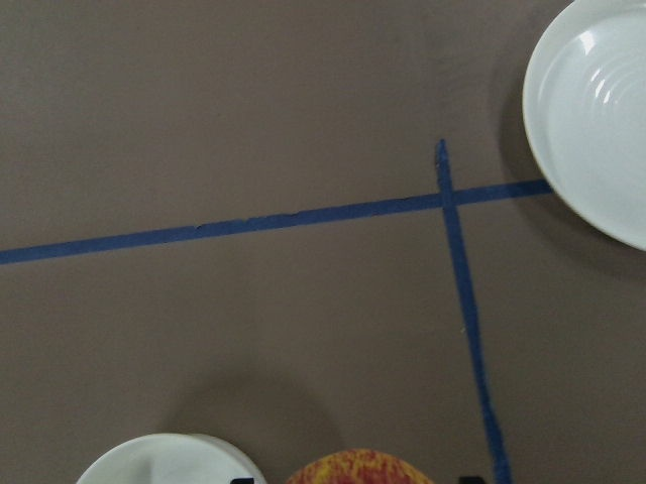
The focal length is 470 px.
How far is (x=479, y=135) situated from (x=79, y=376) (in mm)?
308

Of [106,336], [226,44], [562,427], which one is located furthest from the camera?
[226,44]

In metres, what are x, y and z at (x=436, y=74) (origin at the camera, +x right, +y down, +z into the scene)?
(0.076, -0.115, 0.316)

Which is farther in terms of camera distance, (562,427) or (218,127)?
(218,127)

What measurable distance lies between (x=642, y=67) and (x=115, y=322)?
0.38 m

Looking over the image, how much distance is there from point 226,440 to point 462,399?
0.15 metres

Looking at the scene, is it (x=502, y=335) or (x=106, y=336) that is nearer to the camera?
(x=502, y=335)

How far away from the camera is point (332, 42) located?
0.33 m

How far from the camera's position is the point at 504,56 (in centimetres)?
31.4

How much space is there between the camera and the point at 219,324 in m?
0.31

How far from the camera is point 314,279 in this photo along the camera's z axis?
1.000 ft

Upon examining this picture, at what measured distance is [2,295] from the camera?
12.68 inches

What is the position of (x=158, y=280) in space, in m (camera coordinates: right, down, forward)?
(-0.110, 0.024, 0.314)

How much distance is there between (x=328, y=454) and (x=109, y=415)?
0.14 meters

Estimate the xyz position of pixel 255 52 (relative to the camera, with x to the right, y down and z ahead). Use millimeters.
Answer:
(-48, -135, 331)

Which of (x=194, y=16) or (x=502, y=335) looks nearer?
(x=502, y=335)

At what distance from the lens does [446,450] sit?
282mm

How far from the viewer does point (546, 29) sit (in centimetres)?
29.2

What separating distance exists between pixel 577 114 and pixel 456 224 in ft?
0.34

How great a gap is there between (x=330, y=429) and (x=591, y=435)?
6.11 inches

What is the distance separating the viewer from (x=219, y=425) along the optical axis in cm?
29.7

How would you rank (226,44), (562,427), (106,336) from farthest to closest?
1. (226,44)
2. (106,336)
3. (562,427)

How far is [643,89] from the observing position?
29.8cm
